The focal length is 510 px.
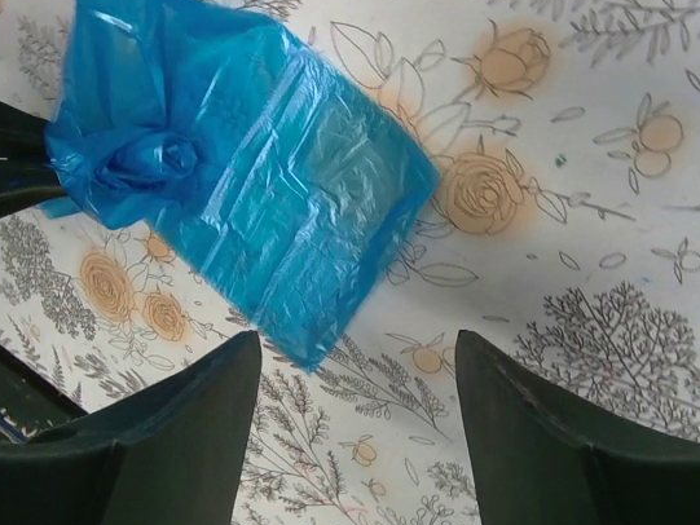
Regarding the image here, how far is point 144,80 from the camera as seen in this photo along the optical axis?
7.25 inches

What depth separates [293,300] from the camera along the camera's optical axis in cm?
21.0

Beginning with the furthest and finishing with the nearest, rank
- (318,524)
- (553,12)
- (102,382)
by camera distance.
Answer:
(102,382) > (318,524) > (553,12)

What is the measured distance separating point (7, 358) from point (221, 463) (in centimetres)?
34.0

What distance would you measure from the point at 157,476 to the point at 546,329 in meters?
0.130

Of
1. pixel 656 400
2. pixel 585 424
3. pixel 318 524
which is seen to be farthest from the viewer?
pixel 318 524

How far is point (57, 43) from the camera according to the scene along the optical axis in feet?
0.749

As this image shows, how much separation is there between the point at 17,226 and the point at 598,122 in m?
0.301

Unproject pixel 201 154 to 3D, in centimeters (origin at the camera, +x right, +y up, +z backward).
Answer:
(-5.8, 4.2, -20.0)

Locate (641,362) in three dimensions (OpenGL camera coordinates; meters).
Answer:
(0.091, -0.031, -0.155)

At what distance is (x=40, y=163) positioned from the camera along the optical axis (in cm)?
18.9

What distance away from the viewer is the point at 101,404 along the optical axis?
12.46 inches

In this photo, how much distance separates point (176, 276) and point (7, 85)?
5.05 inches

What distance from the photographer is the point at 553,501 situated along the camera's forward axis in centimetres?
7.5

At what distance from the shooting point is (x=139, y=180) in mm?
191

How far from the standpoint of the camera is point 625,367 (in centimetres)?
15.8

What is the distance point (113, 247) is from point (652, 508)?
0.849 ft

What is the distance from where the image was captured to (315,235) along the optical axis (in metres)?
0.195

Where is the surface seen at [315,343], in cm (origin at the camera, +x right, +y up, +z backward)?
(-1.5, -3.4, -21.5)

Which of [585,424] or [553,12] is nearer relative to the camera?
[585,424]

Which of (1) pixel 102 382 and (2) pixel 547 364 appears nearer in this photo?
(2) pixel 547 364

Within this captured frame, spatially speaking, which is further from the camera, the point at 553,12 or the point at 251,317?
the point at 251,317

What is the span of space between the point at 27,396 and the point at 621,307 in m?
0.397
